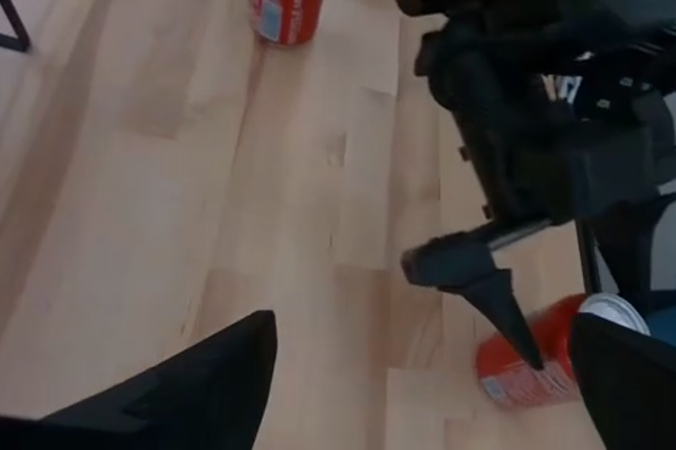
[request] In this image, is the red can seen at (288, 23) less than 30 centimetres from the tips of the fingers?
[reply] Nope
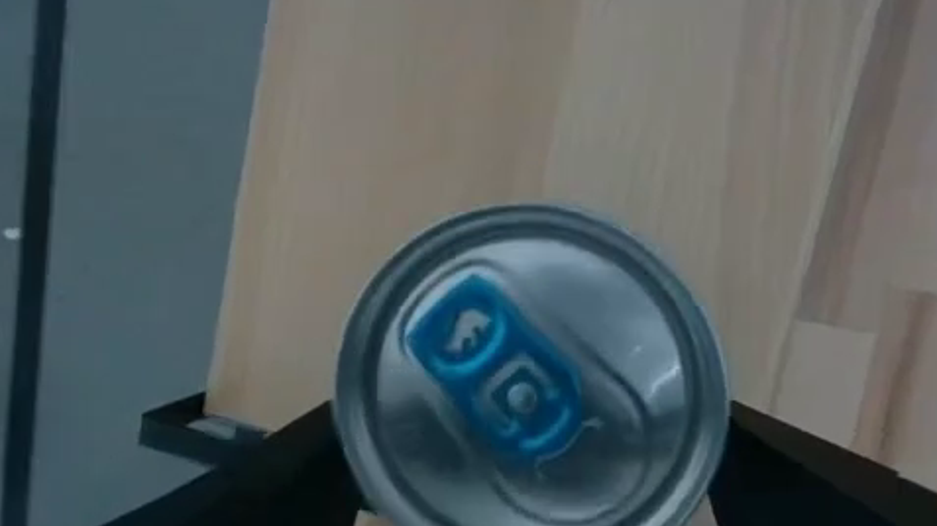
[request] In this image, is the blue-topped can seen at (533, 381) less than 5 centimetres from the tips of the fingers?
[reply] Yep
